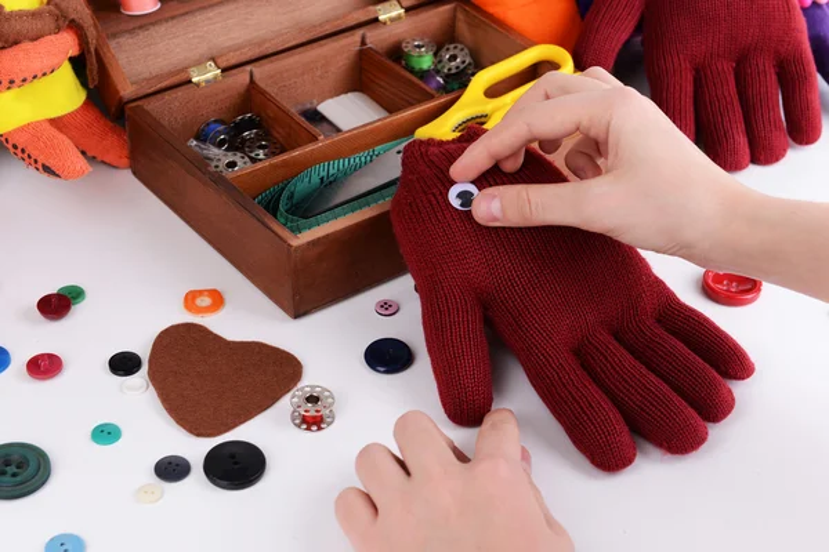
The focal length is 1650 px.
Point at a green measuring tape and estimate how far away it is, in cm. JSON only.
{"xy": [318, 181], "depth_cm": 82.8}
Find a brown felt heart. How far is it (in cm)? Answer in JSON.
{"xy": [217, 378], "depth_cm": 75.4}
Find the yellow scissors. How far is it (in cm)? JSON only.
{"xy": [498, 105], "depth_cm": 87.4}
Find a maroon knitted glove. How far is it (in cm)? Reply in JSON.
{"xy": [557, 318], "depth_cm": 74.8}
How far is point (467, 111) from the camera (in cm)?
86.7
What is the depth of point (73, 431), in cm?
72.8
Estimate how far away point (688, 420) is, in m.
0.713
